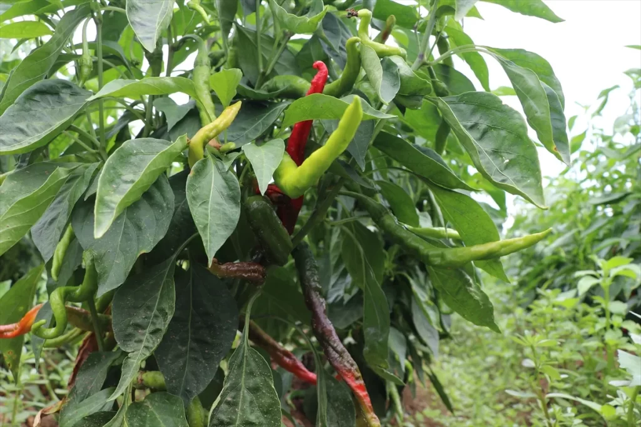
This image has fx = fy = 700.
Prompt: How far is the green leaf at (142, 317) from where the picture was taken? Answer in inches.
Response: Roughly 20.6 in

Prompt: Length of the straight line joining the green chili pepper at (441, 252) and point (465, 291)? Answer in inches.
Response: Roughly 1.9 in

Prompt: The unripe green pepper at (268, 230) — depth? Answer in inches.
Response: Roughly 21.6 in

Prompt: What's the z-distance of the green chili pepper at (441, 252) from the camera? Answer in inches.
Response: Roughly 22.5 in

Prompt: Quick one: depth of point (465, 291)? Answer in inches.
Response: Roughly 23.5 in

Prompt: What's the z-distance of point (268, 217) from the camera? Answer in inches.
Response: Roughly 21.3 in

